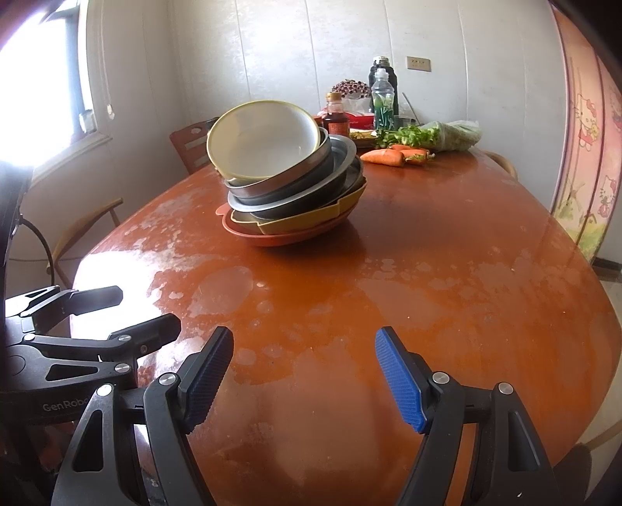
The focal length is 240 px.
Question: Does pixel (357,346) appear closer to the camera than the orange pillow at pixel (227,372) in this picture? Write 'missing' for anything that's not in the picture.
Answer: missing

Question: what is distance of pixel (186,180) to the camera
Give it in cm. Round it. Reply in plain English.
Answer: The estimated depth of pixel (186,180) from the camera is 55 centimetres.

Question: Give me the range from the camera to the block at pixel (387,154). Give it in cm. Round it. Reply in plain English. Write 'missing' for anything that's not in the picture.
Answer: missing

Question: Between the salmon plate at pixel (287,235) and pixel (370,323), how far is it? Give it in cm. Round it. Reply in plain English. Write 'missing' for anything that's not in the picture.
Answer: Taking depth into account, pixel (370,323) and the salmon plate at pixel (287,235) are 10 centimetres apart.

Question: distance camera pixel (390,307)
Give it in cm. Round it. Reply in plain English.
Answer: The z-distance from the camera to pixel (390,307) is 17 centimetres.

